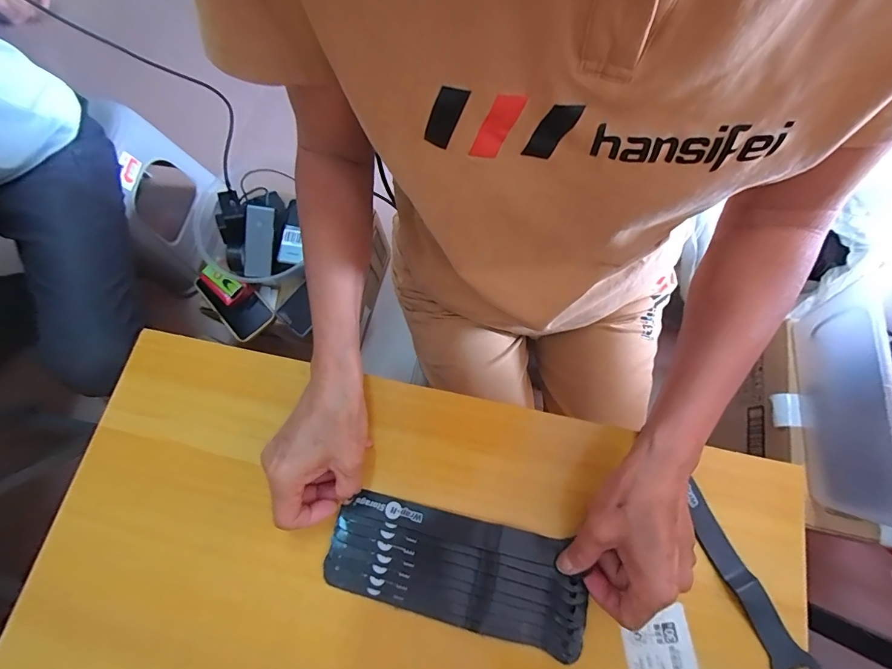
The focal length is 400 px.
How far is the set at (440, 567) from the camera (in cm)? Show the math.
Edges: (334, 526), (587, 612)
True size: about 20.5 cm
Size in pixels = sqrt((587 - 334)^2 + (612 - 526)^2) = 267 px
Depth = focal length * true size / size in pixels = 400 * 20.5 / 267 = 30.7 cm
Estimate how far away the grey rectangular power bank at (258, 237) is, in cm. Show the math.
Edges: (261, 205), (257, 278)
True size: about 12.7 cm
Size in pixels = sqrt((261 - 257)^2 + (278 - 205)^2) = 73 px
Depth = focal length * true size / size in pixels = 400 * 12.7 / 73 = 69.6 cm
